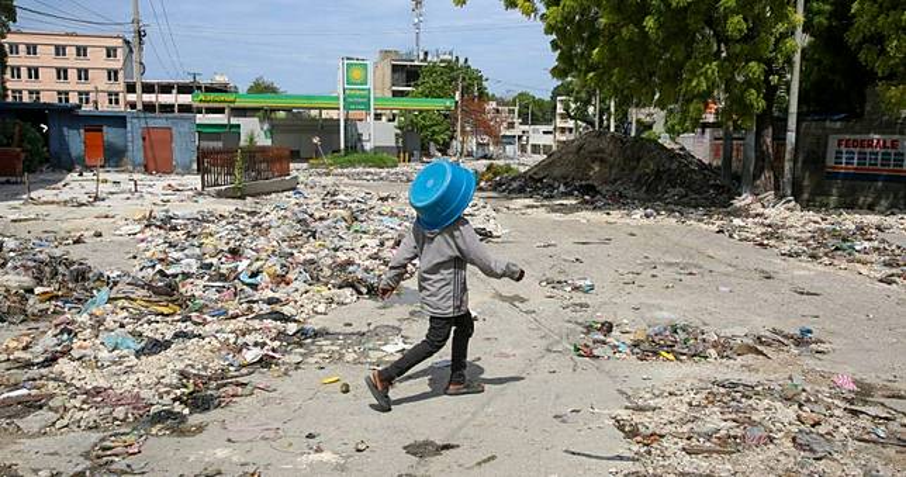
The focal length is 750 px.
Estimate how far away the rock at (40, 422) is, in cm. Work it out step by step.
Endpoints: (20, 430), (58, 413)
Real span ≈ 26.6 cm
Span in pixels = √((58 - 20)² + (430 - 413)²) = 42 px
Depth = focal length × real span / span in pixels = 750 × 26.6 / 42 = 475.0 cm
